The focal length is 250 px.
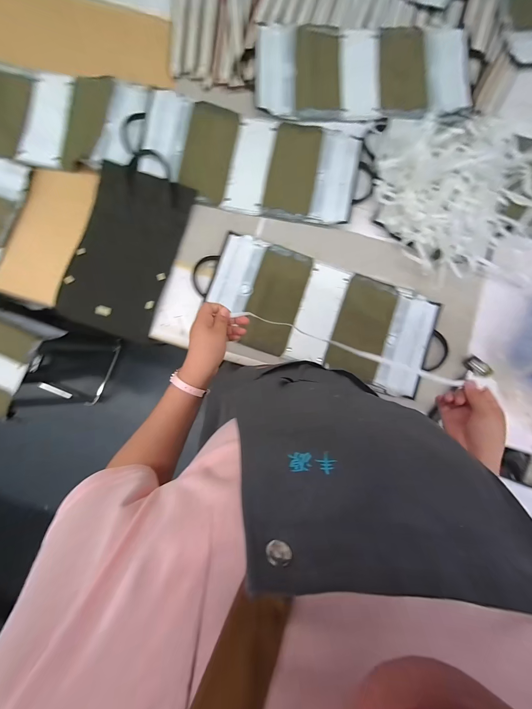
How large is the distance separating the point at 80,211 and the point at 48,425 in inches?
56.30

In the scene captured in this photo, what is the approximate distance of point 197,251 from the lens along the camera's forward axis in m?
0.59

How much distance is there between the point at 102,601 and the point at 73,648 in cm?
1.7

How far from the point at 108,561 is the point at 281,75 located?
945 mm

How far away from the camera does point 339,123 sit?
0.61m

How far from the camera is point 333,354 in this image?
0.58 metres

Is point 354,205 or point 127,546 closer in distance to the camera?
point 127,546

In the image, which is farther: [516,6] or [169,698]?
[516,6]

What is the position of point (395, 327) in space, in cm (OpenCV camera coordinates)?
(30.4, -6.5, 59.2)

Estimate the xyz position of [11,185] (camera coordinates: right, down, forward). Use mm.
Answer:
(-599, -398, 595)

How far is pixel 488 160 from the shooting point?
0.54 metres

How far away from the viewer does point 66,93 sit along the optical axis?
2.091ft

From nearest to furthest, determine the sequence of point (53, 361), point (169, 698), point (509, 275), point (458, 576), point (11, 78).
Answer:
point (169, 698) < point (458, 576) < point (509, 275) < point (11, 78) < point (53, 361)

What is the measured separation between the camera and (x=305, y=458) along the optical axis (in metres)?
0.20

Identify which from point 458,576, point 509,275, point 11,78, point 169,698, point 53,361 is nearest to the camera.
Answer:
point 169,698

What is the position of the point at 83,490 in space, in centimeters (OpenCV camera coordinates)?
(-17.3, 13.0, 24.0)

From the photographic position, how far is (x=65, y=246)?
610 millimetres

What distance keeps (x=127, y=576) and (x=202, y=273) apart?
1.828 feet

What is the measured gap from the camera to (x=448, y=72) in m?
0.64

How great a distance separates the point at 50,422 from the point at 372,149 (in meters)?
1.98

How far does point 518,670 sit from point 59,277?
867 mm

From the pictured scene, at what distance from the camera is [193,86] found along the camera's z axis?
63.0cm

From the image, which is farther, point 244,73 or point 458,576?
point 244,73
